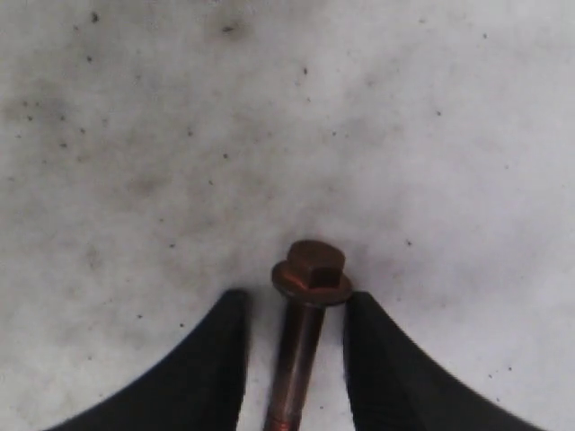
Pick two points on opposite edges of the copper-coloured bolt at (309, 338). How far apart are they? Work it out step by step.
Actual size ≈ 4.3 cm
Edges: (306, 398), (314, 240)
Apparent size = √((314 − 306)² + (398 − 240)²) = 158 px
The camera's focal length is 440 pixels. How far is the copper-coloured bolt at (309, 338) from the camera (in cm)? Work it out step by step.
Distance = focal length × actual size ÷ apparent size = 440 × 4.3 ÷ 158 = 12.0 cm
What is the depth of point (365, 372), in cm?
9.1
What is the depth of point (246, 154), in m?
0.109
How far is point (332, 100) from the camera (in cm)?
10.8
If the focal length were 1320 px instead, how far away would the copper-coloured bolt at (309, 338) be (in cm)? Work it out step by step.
Distance = focal length × actual size ÷ apparent size = 1320 × 4.3 ÷ 158 = 35.9 cm
